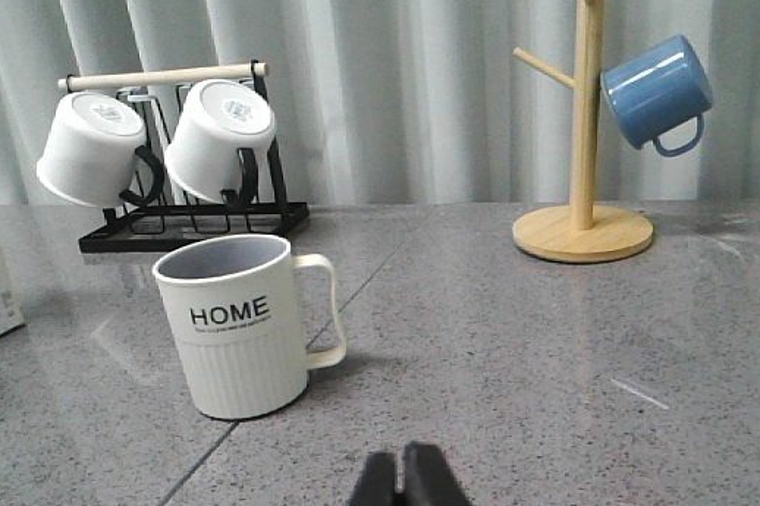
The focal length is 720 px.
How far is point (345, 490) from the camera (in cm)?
37.8
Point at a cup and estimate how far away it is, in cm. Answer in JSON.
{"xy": [225, 286], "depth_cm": 40.8}
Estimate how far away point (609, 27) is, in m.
0.728
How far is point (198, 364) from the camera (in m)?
0.436
